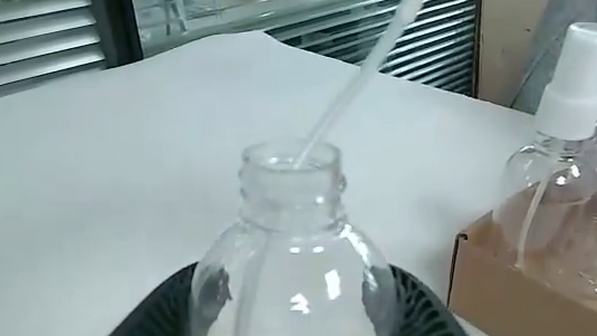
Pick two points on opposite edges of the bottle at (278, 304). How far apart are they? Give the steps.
Actual span ≈ 4.7 cm
Edge pixels: (191, 304), (397, 304)
Apparent span = 397 - 191 = 206 px
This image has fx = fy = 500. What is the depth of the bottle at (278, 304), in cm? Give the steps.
Depth = focal length · actual span / apparent span = 500 · 4.7 / 206 = 11.4 cm
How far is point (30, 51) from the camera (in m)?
0.598
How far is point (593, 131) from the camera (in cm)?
21.5
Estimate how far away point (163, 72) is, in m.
0.610
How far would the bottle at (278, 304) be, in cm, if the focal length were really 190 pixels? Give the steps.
Depth = focal length · actual span / apparent span = 190 · 4.7 / 206 = 4.3 cm
